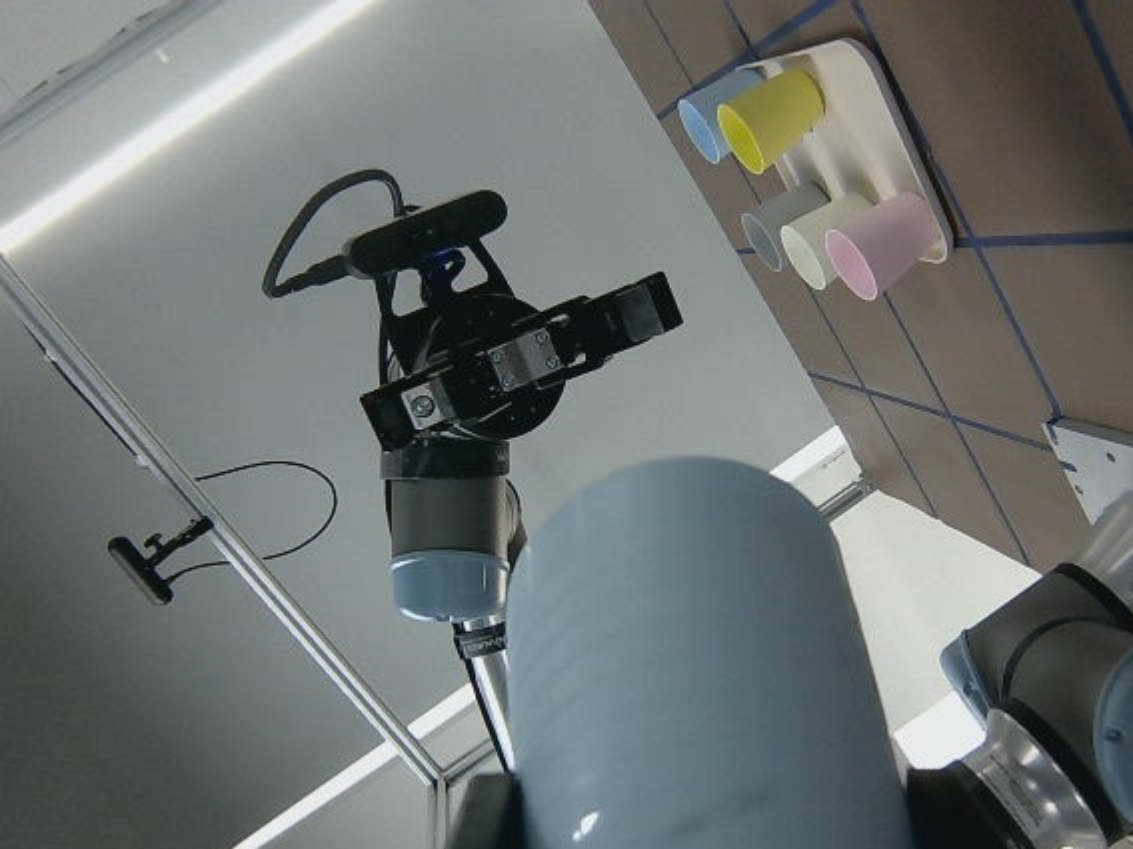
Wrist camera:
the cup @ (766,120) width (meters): 0.07
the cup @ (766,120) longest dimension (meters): 0.10
